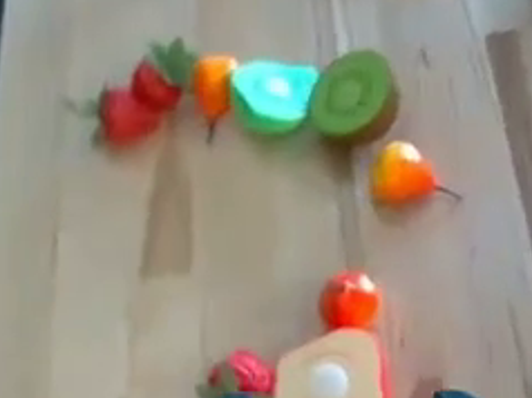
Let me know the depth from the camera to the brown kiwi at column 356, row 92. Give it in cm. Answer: Around 38.9 centimetres.
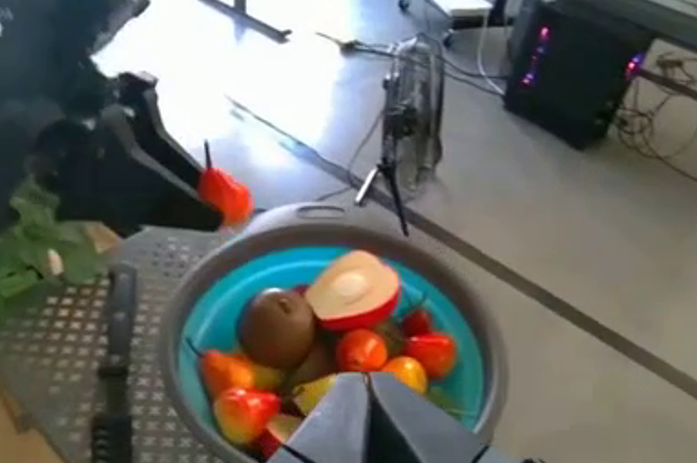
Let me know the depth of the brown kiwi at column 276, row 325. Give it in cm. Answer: Around 35.1 centimetres.
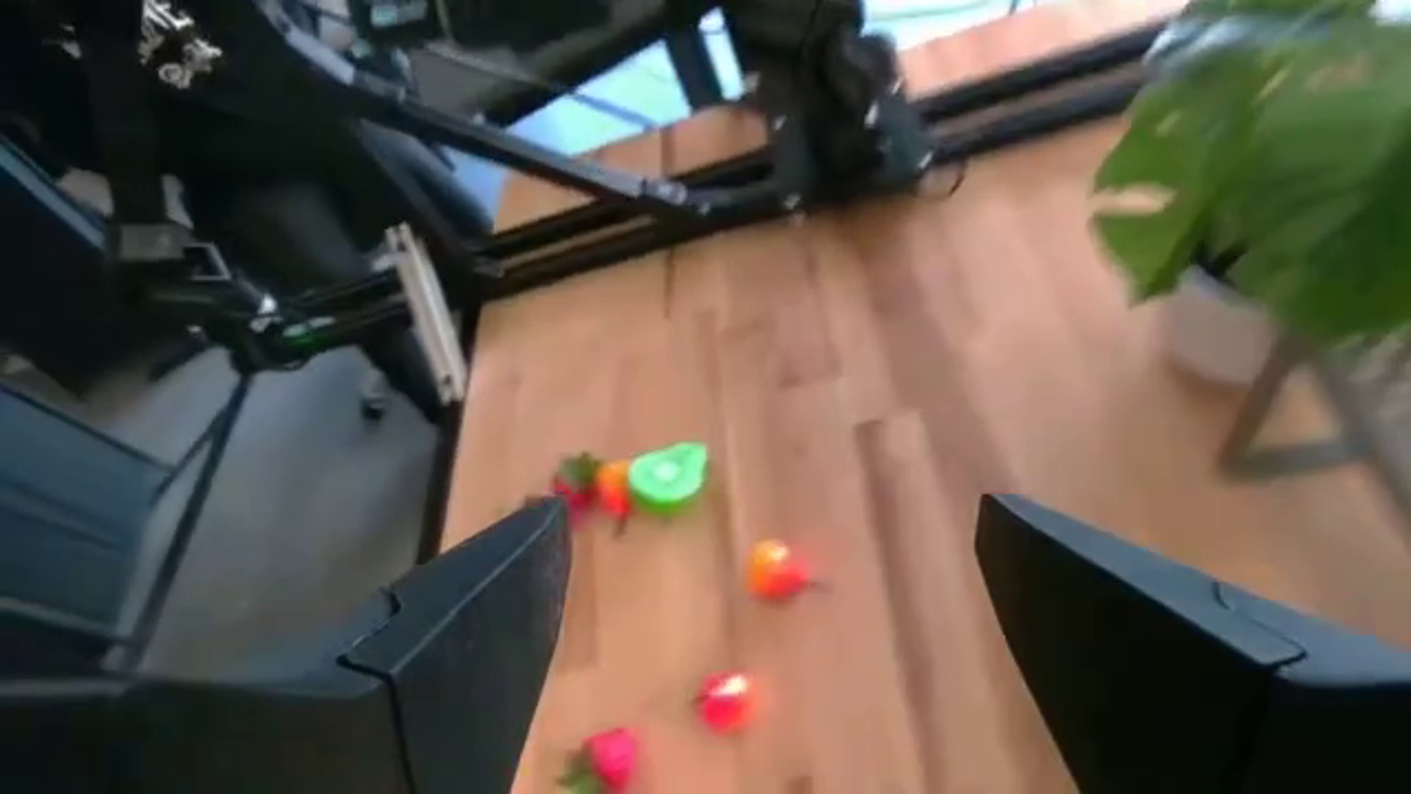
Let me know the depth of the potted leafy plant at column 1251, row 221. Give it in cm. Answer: Around 26.5 centimetres.
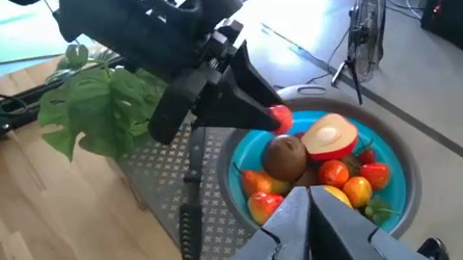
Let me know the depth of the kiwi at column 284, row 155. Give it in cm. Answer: Around 34.6 centimetres.
